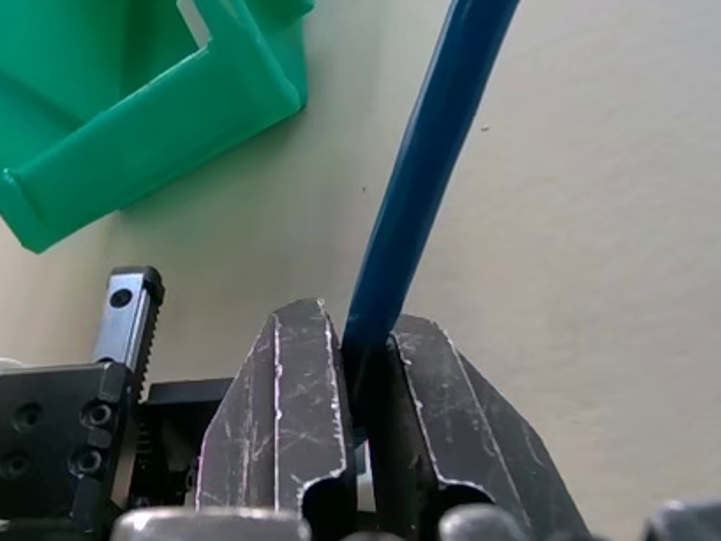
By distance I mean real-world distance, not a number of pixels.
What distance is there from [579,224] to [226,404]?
0.380 ft

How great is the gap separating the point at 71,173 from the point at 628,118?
17.1 cm

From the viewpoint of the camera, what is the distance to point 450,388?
0.257 ft

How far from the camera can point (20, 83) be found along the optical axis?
256 millimetres

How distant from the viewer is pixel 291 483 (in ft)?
0.20

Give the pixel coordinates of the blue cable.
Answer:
[443,118]

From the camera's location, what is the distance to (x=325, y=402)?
7.3 centimetres

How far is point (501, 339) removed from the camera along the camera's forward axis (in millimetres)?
168

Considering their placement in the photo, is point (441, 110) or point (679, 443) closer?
point (441, 110)

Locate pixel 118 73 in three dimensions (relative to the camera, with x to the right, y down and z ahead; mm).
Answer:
(-108, -88, 306)

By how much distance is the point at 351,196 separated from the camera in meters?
0.21

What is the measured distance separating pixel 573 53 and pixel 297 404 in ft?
0.48

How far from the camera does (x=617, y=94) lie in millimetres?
174

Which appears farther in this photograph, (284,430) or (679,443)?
(679,443)

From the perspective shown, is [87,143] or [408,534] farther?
[87,143]

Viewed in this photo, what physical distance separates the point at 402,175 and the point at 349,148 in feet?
0.47

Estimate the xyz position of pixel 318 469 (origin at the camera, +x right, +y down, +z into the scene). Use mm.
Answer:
(-4, 19, 64)

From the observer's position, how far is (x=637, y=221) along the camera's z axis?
0.16 m
